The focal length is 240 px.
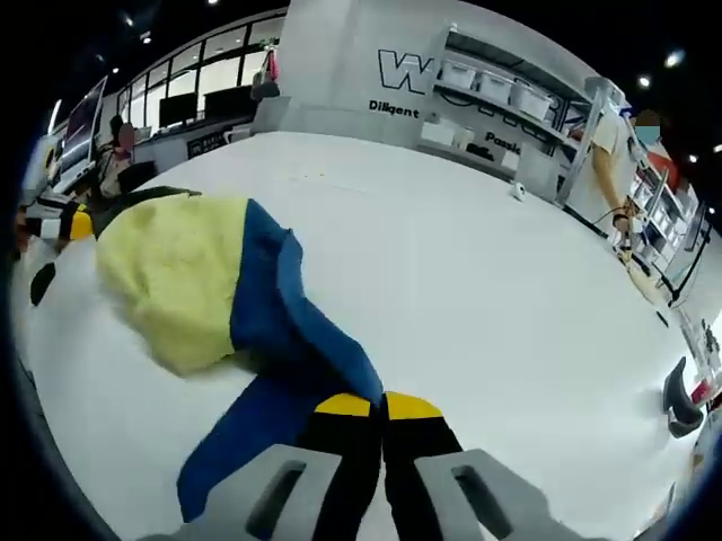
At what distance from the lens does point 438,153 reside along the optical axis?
1817 millimetres

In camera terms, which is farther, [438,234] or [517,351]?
[438,234]

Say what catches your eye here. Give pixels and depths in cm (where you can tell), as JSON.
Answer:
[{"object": "garment", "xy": [181, 276]}, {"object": "blue fabric", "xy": [282, 338], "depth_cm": 13.2}]

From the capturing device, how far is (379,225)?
1.053 ft

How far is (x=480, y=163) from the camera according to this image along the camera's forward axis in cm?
178.8

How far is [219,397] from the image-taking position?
121mm

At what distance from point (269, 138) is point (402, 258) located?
850mm

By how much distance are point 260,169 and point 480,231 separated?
46.7cm

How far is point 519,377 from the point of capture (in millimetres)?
176

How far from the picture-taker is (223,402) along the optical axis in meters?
0.119

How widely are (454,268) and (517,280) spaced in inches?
4.06

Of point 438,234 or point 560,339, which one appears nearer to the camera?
point 560,339

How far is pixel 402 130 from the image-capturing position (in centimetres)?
215.1

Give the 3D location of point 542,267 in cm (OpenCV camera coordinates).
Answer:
(28.7, -2.6, 33.7)

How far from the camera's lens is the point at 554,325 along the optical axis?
0.773ft

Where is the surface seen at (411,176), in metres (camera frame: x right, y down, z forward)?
(0.089, -0.263, 0.542)

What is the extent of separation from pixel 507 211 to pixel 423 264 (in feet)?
1.338

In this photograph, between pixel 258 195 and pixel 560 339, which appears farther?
pixel 258 195
